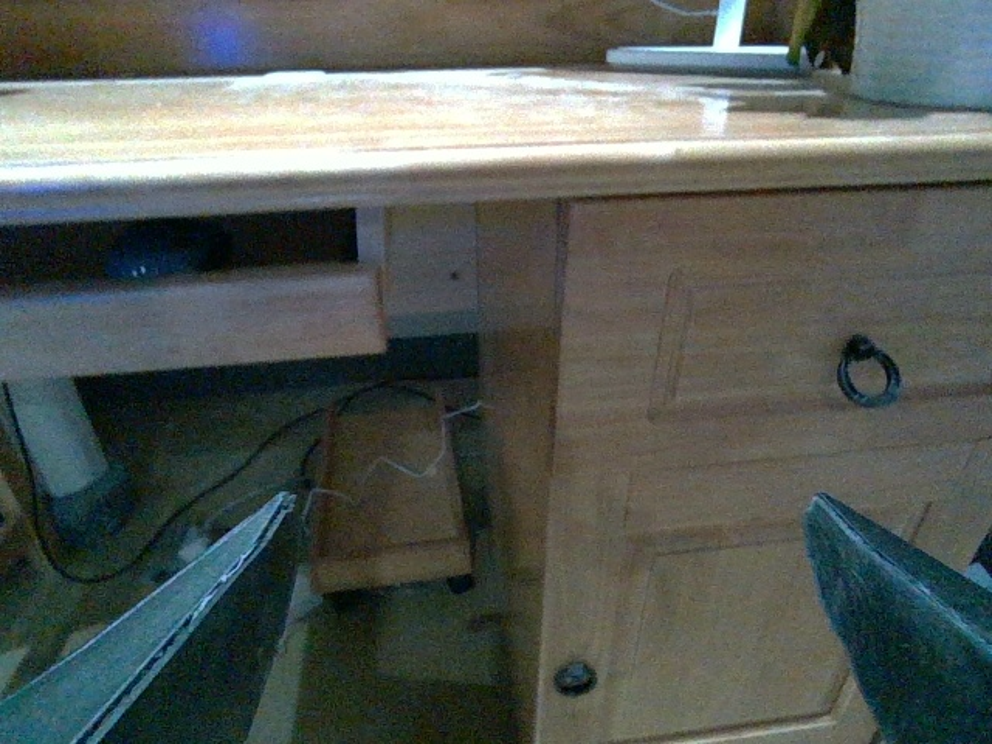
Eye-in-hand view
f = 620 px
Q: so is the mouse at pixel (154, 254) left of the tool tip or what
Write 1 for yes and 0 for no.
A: 1
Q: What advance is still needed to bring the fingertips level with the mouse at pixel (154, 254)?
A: 22.9 centimetres
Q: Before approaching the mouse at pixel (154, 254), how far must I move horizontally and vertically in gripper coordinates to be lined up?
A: left 18.5 centimetres; down 3.3 centimetres
